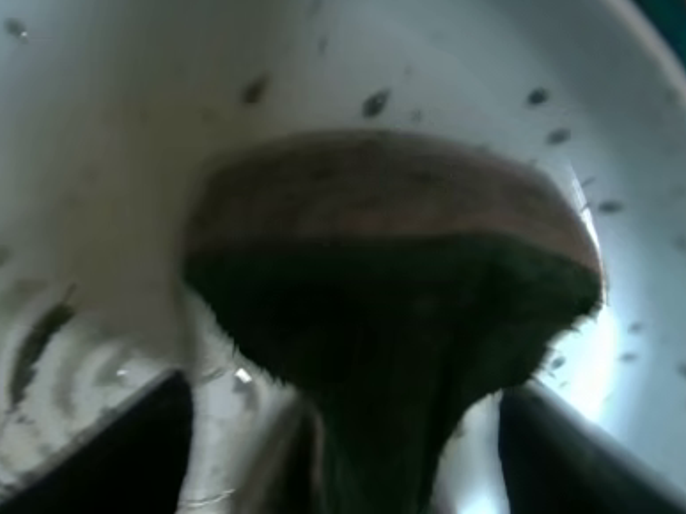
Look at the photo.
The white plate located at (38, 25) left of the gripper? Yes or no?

yes

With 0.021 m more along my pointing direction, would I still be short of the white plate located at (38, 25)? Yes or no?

no

